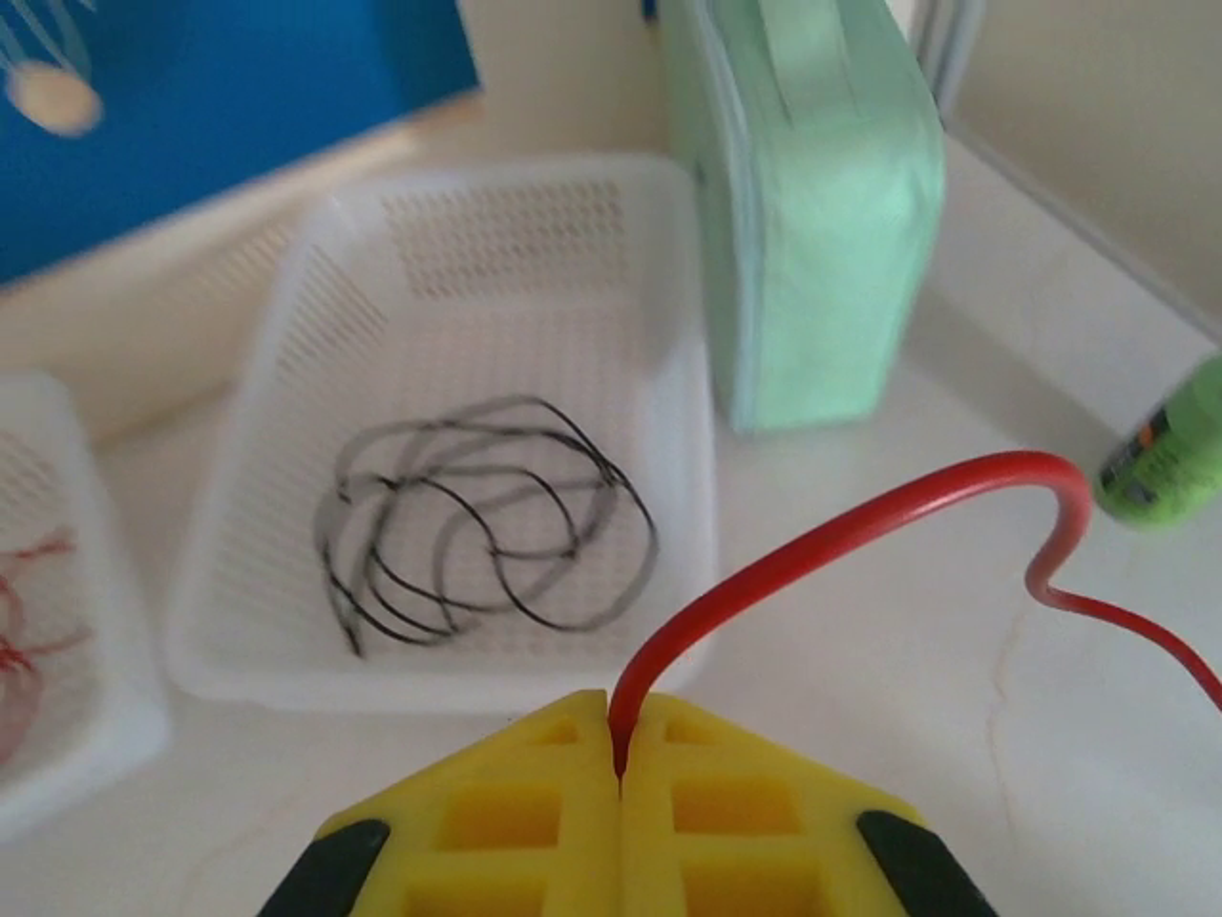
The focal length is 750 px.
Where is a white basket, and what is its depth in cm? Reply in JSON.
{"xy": [434, 295], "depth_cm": 56.6}
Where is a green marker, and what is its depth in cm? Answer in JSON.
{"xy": [1165, 472], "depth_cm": 39.5}
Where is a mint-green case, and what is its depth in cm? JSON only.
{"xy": [804, 115], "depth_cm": 31.2}
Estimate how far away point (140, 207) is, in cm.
45.9
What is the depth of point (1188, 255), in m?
0.547
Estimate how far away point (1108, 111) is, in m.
0.554
